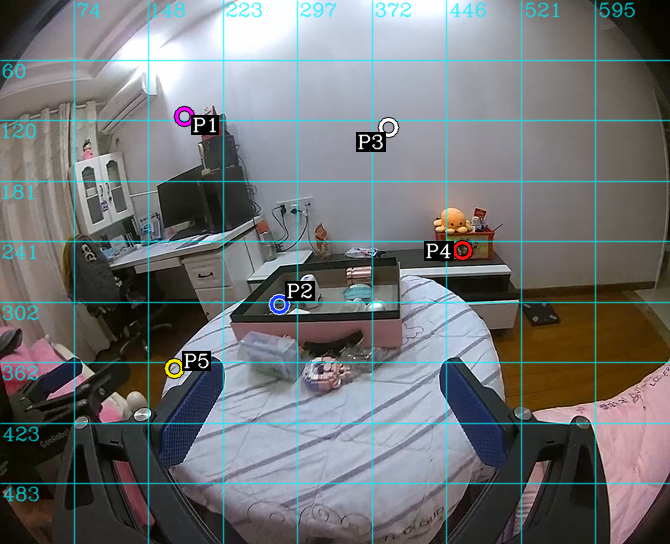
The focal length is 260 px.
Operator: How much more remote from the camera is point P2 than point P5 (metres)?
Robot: 0.119 meters farther.
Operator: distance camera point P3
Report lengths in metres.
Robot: The camera is 1.258 meters from point P3.
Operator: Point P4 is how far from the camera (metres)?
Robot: It's roughly 1.284 meters from the lens.
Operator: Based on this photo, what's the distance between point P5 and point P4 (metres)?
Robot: 1.392 meters
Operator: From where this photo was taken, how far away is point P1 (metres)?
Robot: 1.421 meters or so.
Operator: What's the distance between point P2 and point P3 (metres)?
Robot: Roughly 1.283 meters.
